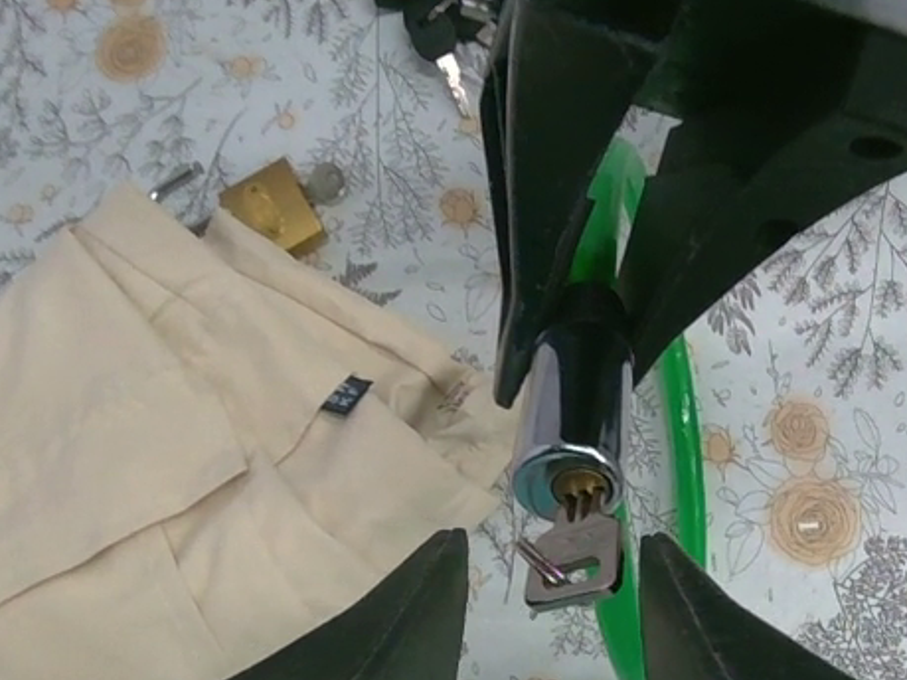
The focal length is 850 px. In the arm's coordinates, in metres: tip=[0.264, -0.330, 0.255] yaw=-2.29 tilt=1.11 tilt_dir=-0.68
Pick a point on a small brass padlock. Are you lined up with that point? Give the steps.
Small brass padlock: pixel (261, 200)
Where the gripper would land if lowered straight down: (552, 545)
Offset right in the image ≈ -0.165 m
Offset up in the image ≈ 0.194 m
Image right, in the arm's axes = (cos(yaw), sin(yaw)) = (cos(-2.29), sin(-2.29)) = (-0.659, -0.752)
Image up, in the arm's axes = (-sin(yaw), cos(yaw)) = (0.752, -0.659)
Move = offset right · image right + offset up · image up = -0.165 · (-0.659, -0.752) + 0.194 · (0.752, -0.659) = (0.255, -0.004) m
New position = tip + move = (0.264, -0.330) + (0.255, -0.004) = (0.519, -0.334) m
Length of the move = √(0.255² + (-0.004)²) = 0.255 m
Lined up (within 0.02 m)? 0.255 ≥ 0.02, so no
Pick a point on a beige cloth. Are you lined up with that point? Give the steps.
Beige cloth: pixel (91, 512)
Where the gripper would land if lowered straight down: (552, 545)
Offset right in the image ≈ -0.205 m
Offset up in the image ≈ 0.033 m
Image right, in the arm's axes = (cos(yaw), sin(yaw)) = (cos(-2.29), sin(-2.29)) = (-0.659, -0.752)
Image up, in the arm's axes = (-sin(yaw), cos(yaw)) = (0.752, -0.659)
Move = offset right · image right + offset up · image up = -0.205 · (-0.659, -0.752) + 0.033 · (0.752, -0.659) = (0.160, 0.132) m
New position = tip + move = (0.264, -0.330) + (0.160, 0.132) = (0.424, -0.198) m
Length of the move = √(0.160² + 0.132²) = 0.207 m
Lined up (within 0.02 m)? 0.207 ≥ 0.02, so no
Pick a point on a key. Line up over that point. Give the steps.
Key: pixel (429, 24)
Where the gripper would land if lowered straight down: (552, 545)
Offset right in the image ≈ -0.083 m
Offset up in the image ≈ 0.281 m
Image right, in the arm's axes = (cos(yaw), sin(yaw)) = (cos(-2.29), sin(-2.29)) = (-0.659, -0.752)
Image up, in the arm's axes = (-sin(yaw), cos(yaw)) = (0.752, -0.659)
Move = offset right · image right + offset up · image up = -0.083 · (-0.659, -0.752) + 0.281 · (0.752, -0.659) = (0.266, -0.123) m
New position = tip + move = (0.264, -0.330) + (0.266, -0.123) = (0.530, -0.453) m
Length of the move = √(0.266² + (-0.123)²) = 0.293 m
Lined up already (within 0.02 m)? 0.293 ≥ 0.02, so no
